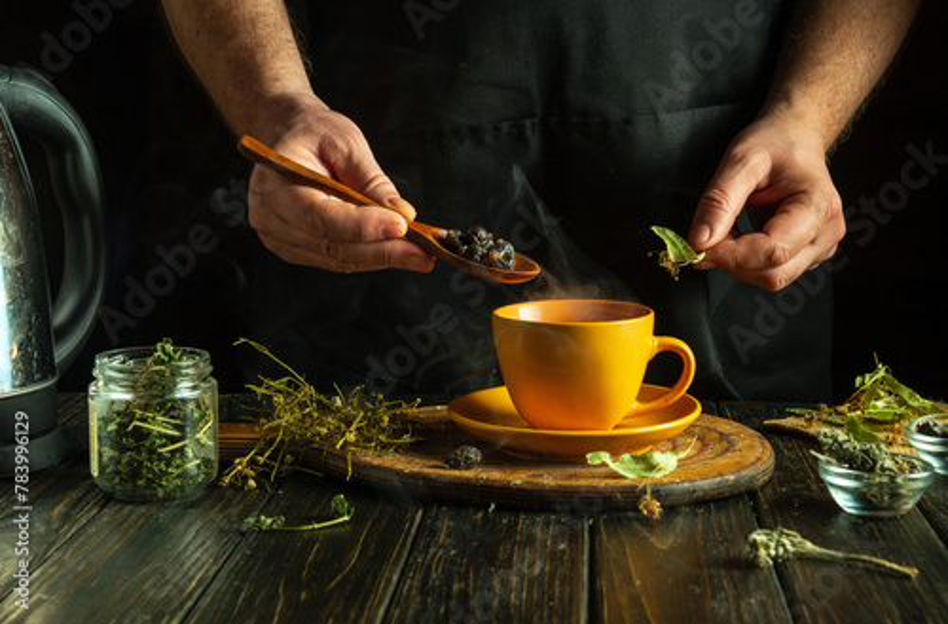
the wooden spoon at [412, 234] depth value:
102.4 cm.
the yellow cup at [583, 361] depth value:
90.1 cm.
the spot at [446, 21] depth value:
124.7 cm.
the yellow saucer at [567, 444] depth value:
89.0 cm.
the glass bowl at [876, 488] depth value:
83.1 cm.
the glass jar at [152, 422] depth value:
86.4 cm.
